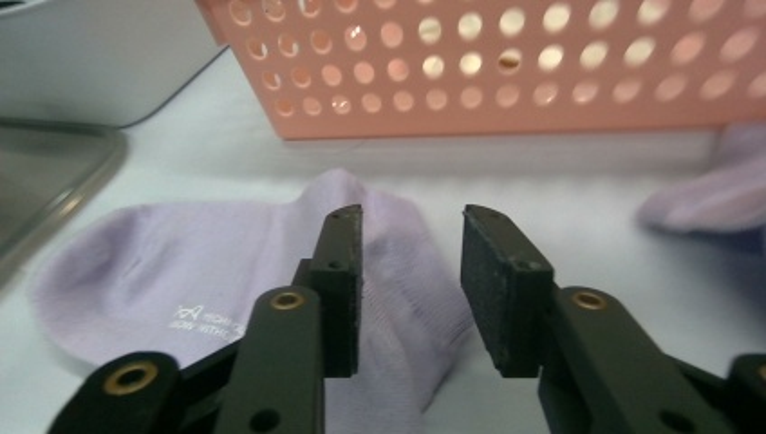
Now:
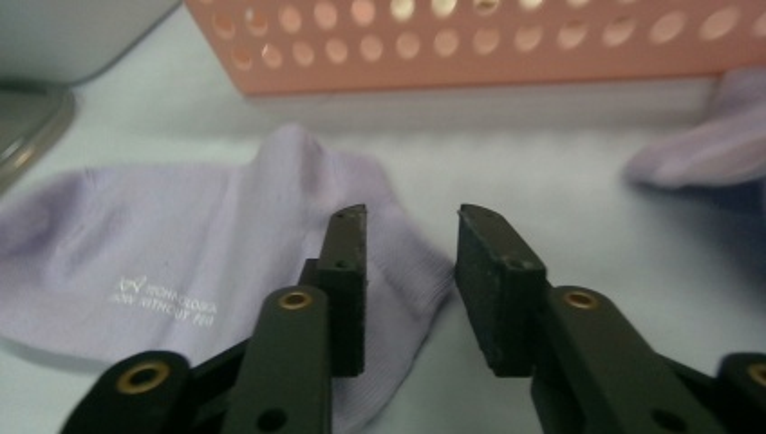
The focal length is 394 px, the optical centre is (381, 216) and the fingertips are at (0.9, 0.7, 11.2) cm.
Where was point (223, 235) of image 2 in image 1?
[269, 269]
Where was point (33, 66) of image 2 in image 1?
[88, 109]
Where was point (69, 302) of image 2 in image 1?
[133, 328]
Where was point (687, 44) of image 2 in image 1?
[689, 102]
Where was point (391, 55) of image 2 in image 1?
[421, 107]
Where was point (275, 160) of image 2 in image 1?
[321, 198]
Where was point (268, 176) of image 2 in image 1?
[311, 215]
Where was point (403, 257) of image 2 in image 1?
[433, 293]
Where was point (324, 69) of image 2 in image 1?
[359, 118]
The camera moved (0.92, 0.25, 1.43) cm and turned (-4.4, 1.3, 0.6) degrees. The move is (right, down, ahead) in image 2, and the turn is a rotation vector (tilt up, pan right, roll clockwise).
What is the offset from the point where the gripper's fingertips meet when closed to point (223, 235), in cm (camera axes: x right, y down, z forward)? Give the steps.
In image 1: (269, 269)
Lens distortion: small
Without the rotation = (269, 269) rotated by (4.4, -1.3, -0.6) degrees = (261, 240)
Shift in x = 261 − 223 = 38 px
Pixels from centre = 261 − 381 = -120 px
Depth = (focal length × move right − pixels from centre × move ahead) ÷ shift = (394 × 0.92 − (-120) × 1.43) ÷ 38 = (362.48 − (-171.6)) ÷ 38 = 534.08 ÷ 38 = 14.1 cm
Right of the camera = (x − centre x) × depth ÷ focal length = (223 − 381) × 14.1 ÷ 394 = -5.7 cm
Down from the camera = (y − centre y) × depth ÷ focal length = (235 − 216) × 14.1 ÷ 394 = 0.7 cm
From the fingertips = (right, down, depth) − fingertips = (-5.7, 0.7, 14.1) − (0.9, 0.7, 11.2) = (-6.6, 0.0, 2.9) cm
Between the fingers? no
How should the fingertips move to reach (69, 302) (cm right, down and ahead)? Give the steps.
In image 1: (133, 328)
Lens distortion: small
Without the rotation = (133, 328) rotated by (4.4, -1.3, -0.6) degrees = (126, 300)
Shift in x = 126 − 69 = 57 px
Pixels from centre = 126 − 381 = -255 px
Depth = (focal length × move right − pixels from centre × move ahead) ÷ shift = (394 × 0.92 − (-255) × 1.43) ÷ 57 = (362.48 − (-364.65)) ÷ 57 = 727.13 ÷ 57 = 12.8 cm
Right of the camera ≈ -10.3 cm
Down from the camera ≈ 2.8 cm
From the fingertips = (right, down, depth) − fingertips = (-10.3, 2.8, 12.8) − (0.9, 0.7, 11.2) = (-11.2, 2.1, 1.6) cm
Between the fingers? no
